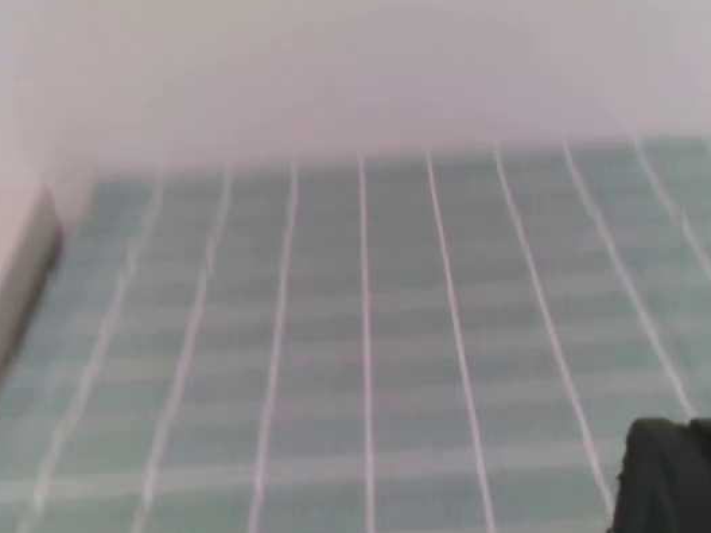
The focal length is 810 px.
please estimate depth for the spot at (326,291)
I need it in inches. Around 18.8 inches.
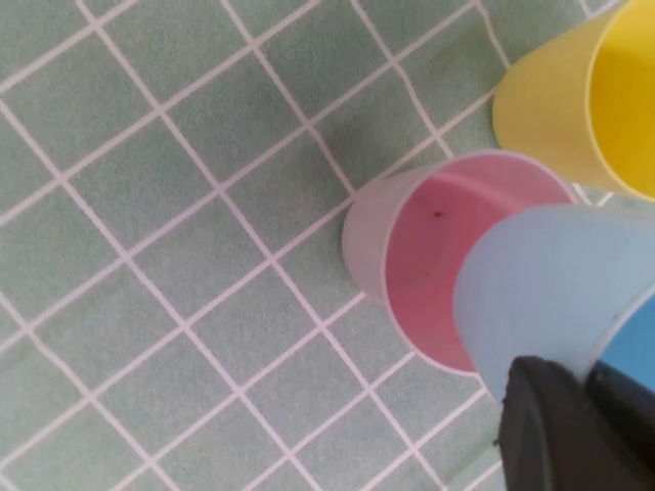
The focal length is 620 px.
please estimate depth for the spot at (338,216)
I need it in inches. Around 10.6 inches.
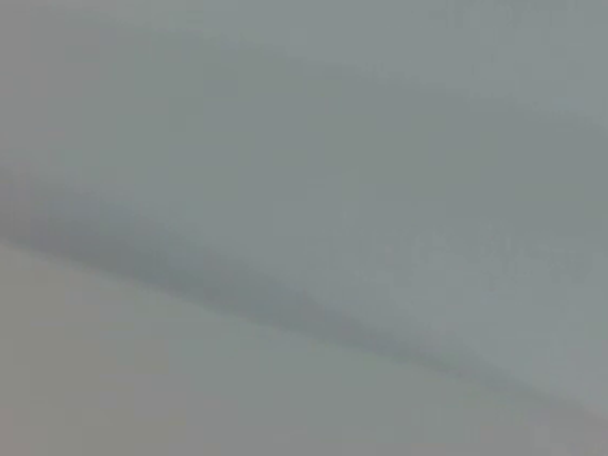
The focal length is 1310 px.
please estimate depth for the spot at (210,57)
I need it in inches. Around 26.3 inches.
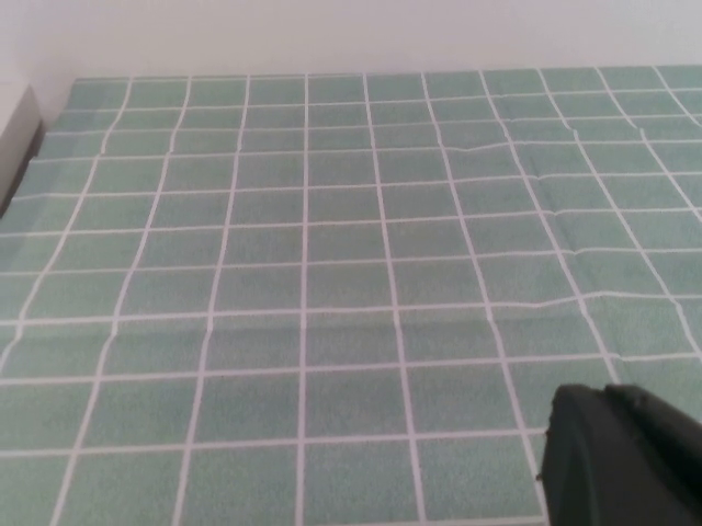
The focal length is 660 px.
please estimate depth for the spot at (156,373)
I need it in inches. Around 12.4 inches.
